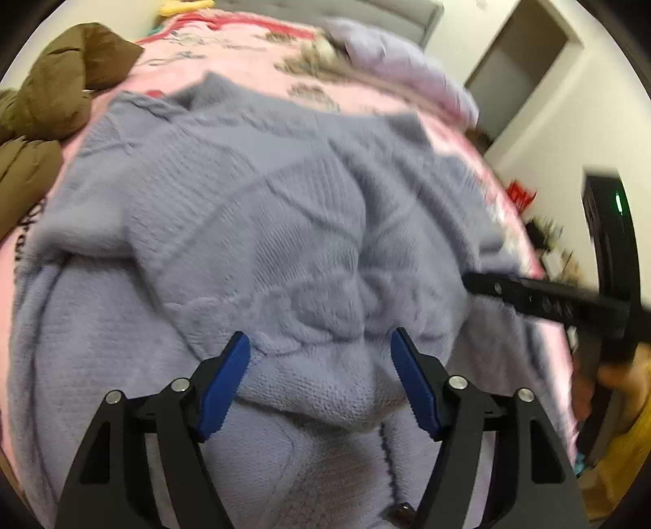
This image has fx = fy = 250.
**Question:** how much behind the surface at column 215, row 158 is the surface at column 479, row 292
Use cm.
**Answer:** 2.6 cm

**Question:** Is distance camera to the surface at column 443, row 184 smaller than 29 cm? (Y/N)
**Answer:** Y

**Question:** What's the z-distance of the sweater at pixel column 285, row 228 from the camera? Use cm.
**Answer:** 13.5 cm

**Question:** Pick the nearer of the surface at column 285, row 472 and the surface at column 308, row 212.
**Answer:** the surface at column 285, row 472

**Question:** I want to know how far the sweater at pixel column 285, row 228 is from the surface at column 376, row 290. Use cm.
**Answer:** 6.1 cm

**Question:** how far away is the surface at column 479, row 292 from the surface at column 402, row 446
Use cm.
**Answer:** 12.0 cm

**Question:** Estimate how far from the lens the surface at column 376, row 290 is. Use cm.
**Answer:** 13.7 cm

**Question:** How far is the surface at column 402, row 446 from where the picture was taken? Use cm.
**Answer:** 10.9 cm

